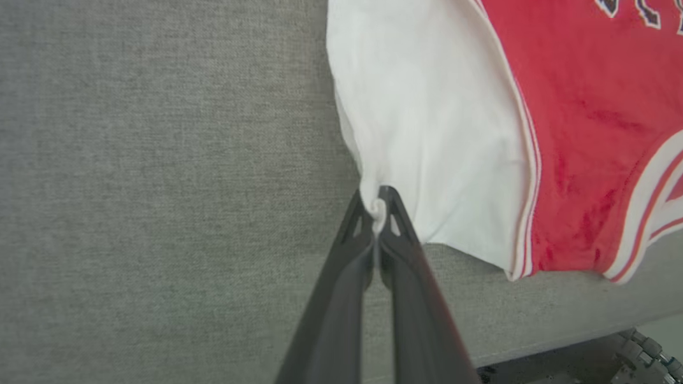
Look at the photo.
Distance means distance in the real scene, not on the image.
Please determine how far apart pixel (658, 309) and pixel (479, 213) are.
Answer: 15.7cm.
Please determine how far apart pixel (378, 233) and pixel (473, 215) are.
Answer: 8.2cm.
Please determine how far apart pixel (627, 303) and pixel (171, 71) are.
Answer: 27.5cm.
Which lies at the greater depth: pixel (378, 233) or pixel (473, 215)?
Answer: Pixel (473, 215).
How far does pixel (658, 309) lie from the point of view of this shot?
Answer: 18.3cm.
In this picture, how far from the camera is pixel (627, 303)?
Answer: 17.5cm.
